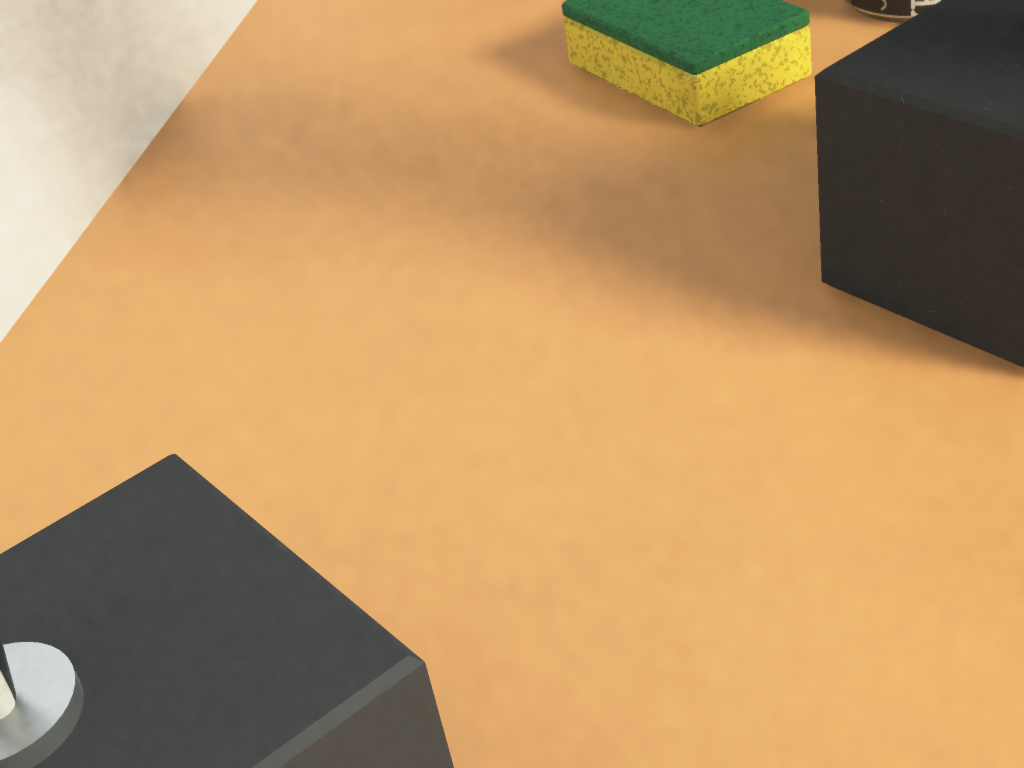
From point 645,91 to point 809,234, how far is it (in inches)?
4.78

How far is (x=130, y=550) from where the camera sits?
1.017ft

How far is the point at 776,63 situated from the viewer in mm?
571

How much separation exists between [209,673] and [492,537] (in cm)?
13.3

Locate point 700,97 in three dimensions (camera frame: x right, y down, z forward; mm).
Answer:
(71, -108, 558)

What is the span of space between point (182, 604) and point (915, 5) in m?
0.43

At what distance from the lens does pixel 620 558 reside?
38.5cm

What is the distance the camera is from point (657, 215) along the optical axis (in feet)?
1.71

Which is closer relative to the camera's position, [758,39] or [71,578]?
[71,578]

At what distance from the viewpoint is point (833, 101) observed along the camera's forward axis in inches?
16.76

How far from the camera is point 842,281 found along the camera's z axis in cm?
46.1

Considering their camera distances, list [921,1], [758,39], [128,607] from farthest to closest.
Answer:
[921,1]
[758,39]
[128,607]

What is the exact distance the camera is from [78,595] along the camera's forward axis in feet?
0.99

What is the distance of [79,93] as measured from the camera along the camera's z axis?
22.65 inches

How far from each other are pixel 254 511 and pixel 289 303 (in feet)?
0.36

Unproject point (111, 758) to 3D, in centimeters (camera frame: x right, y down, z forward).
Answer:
(-7.2, 6.7, 26.5)

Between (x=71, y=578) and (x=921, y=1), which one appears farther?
(x=921, y=1)

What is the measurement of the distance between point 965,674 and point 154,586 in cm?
18.2

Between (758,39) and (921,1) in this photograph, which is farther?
(921,1)

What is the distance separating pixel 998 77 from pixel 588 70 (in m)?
0.24

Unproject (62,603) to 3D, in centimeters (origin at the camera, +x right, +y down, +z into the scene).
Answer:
(-9.1, 4.5, 30.0)

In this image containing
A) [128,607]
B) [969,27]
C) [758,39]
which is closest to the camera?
[128,607]

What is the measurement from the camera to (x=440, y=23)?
2.257ft
